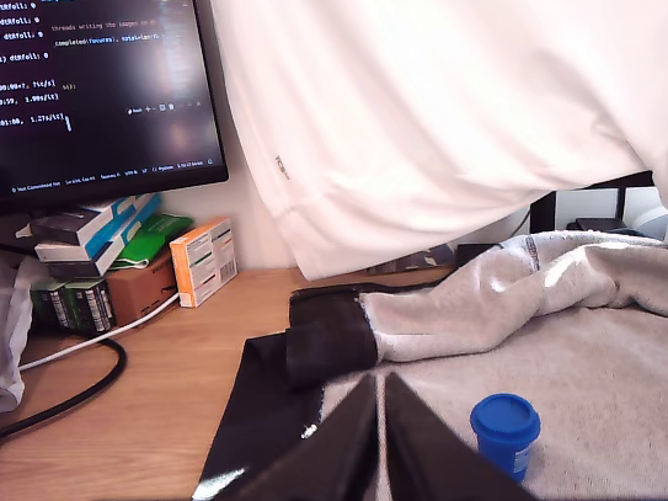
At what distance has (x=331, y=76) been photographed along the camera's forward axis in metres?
0.463

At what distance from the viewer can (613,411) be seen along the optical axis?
35.7 centimetres

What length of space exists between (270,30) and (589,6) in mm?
244

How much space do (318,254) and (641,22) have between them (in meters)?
0.327

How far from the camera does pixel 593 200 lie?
2.010ft

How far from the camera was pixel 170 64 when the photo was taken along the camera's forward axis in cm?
53.5

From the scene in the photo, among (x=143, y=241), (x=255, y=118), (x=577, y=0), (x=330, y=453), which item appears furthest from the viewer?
(x=143, y=241)

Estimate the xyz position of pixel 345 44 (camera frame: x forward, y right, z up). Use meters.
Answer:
(0.449, 0.009, 0.164)

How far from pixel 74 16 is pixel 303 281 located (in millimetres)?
333

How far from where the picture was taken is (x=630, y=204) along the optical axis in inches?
23.73

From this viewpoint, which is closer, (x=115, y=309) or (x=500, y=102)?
(x=500, y=102)

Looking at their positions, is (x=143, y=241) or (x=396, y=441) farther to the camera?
(x=143, y=241)

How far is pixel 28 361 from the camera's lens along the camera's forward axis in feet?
1.739

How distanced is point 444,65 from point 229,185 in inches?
12.35

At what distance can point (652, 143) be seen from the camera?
1.383 feet

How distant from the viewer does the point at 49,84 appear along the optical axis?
0.507 meters

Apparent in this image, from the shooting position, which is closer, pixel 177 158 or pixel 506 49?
pixel 506 49

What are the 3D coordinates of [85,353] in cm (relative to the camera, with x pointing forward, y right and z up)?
(53.1, -23.2, -9.7)

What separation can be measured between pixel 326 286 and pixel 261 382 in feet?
0.611

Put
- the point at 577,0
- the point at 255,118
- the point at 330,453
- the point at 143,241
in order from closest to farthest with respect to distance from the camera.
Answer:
the point at 330,453 → the point at 577,0 → the point at 255,118 → the point at 143,241

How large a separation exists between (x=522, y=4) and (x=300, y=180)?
0.744ft

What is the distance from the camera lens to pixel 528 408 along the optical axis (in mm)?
301

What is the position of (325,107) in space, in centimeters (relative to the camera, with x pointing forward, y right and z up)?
(47.3, -0.7, 12.1)
